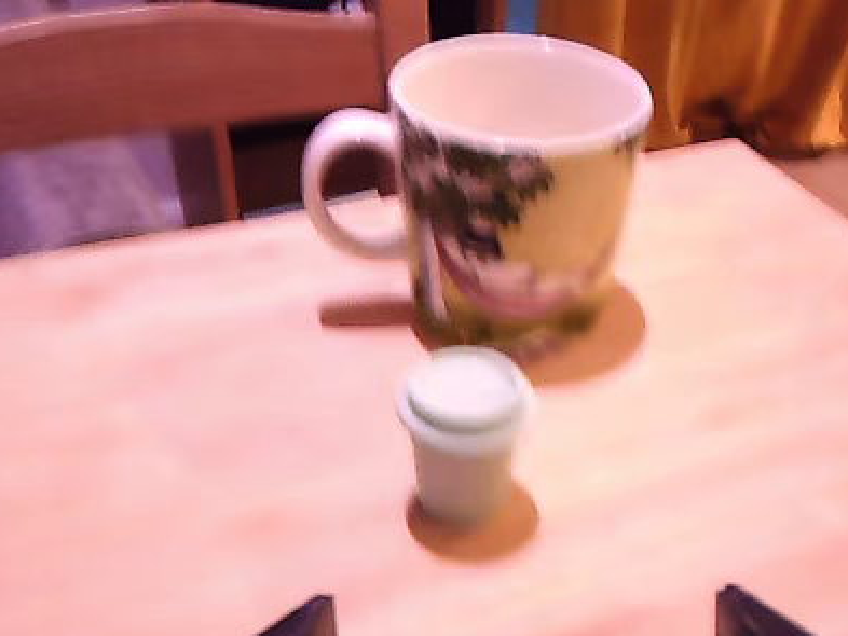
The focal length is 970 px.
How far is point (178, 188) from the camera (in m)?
1.534
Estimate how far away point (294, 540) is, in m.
0.266
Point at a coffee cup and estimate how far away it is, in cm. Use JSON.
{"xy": [512, 182], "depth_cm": 28.4}
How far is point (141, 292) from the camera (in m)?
0.349
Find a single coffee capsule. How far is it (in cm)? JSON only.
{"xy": [464, 430], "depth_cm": 24.5}
